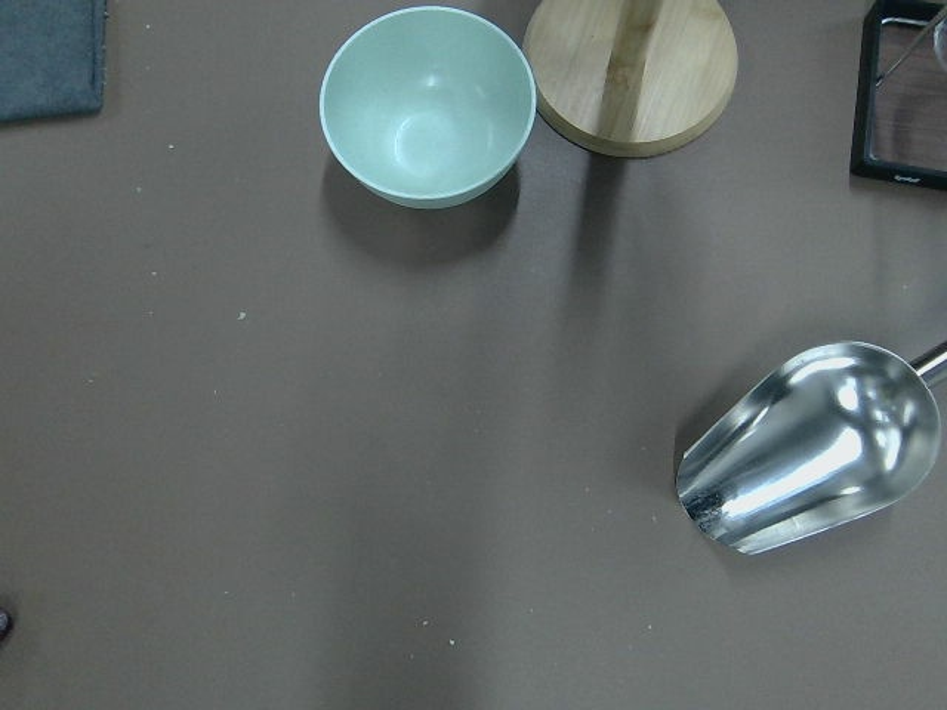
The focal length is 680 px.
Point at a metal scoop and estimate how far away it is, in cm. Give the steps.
Location: (833, 437)
Edge pixels: (790, 359), (848, 521)
Size in pixels = sqrt((848 - 790)^2 + (521 - 359)^2) = 172 px
Real size ≈ 9.7 cm
Distance = focal length * real size / size in pixels = 680 * 9.7 / 172 = 38.3 cm
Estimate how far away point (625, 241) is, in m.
0.461
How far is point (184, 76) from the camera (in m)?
0.498
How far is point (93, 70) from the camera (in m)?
0.494
